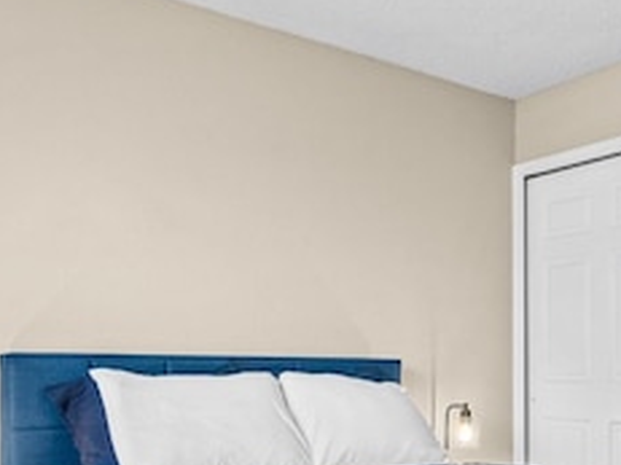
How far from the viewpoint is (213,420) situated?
279 cm

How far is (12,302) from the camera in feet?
9.93

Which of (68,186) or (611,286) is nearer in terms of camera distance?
(68,186)

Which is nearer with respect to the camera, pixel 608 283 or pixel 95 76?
pixel 95 76

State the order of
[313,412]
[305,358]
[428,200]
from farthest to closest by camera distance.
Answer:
[428,200] → [305,358] → [313,412]

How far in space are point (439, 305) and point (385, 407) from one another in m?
1.12

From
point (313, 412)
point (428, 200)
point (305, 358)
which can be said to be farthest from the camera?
point (428, 200)

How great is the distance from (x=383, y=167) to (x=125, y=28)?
4.23 feet

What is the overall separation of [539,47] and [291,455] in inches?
87.9

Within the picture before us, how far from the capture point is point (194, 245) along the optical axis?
11.4 ft

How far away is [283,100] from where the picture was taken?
12.5 feet

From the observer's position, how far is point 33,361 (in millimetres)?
2960

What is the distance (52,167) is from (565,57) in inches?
92.9

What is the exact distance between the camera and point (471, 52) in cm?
404

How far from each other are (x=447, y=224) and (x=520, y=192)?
0.52 metres

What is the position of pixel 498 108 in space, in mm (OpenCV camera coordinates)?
(1003, -635, 4616)

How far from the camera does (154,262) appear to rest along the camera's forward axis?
336cm

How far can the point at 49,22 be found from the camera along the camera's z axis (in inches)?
129

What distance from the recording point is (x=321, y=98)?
3931mm

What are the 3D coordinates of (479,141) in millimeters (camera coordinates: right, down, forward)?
(884, -456, 4497)

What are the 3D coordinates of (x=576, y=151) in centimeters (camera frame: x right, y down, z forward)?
(132, -39, 426)

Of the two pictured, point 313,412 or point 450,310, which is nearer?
point 313,412

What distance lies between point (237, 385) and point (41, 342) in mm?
701
